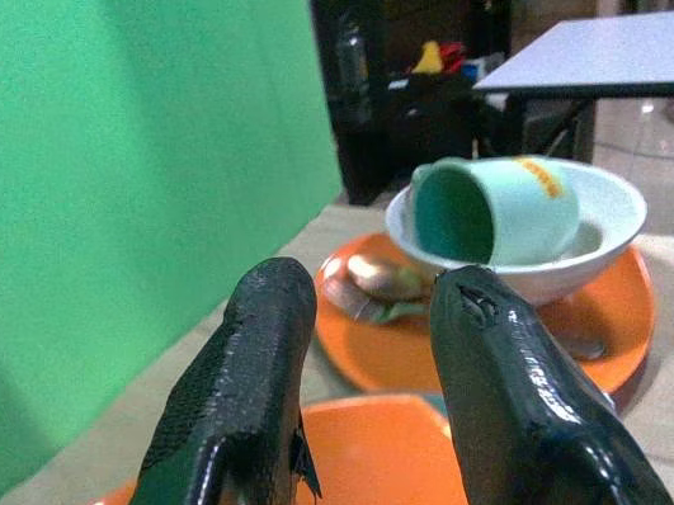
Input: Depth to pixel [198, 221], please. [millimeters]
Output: The camera is 381 mm from pixel [198, 221].
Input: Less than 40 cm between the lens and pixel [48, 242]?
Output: Yes.
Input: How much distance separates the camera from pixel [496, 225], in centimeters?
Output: Roughly 28.6 cm.
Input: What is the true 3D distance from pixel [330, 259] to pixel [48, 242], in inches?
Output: About 7.7 in apart.
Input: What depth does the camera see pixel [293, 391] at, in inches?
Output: It's roughly 2.7 in from the lens.
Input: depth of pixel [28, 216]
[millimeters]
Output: Somewhere near 276 mm.
